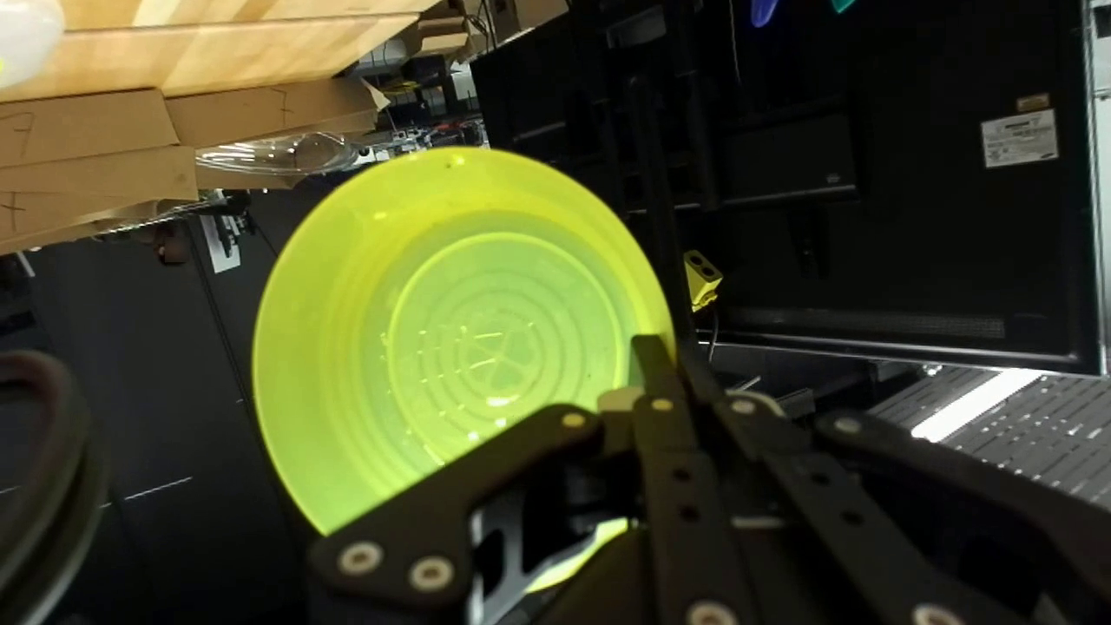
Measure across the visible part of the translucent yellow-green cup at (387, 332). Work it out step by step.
Physical span ≈ 11.8 cm
Endpoints: (254, 394), (623, 224)
Apparent span = √((623 - 254)² + (394 - 224)²) = 406 px
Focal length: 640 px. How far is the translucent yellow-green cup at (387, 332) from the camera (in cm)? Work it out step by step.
Depth = focal length · physical span / apparent span = 640 · 11.8 / 406 = 18.6 cm
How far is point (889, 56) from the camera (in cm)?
109.9
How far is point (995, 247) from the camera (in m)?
1.030
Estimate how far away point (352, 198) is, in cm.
18.6
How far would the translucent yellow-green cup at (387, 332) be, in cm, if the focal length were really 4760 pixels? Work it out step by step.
Depth = focal length · physical span / apparent span = 4760 · 11.8 / 406 = 138.3 cm
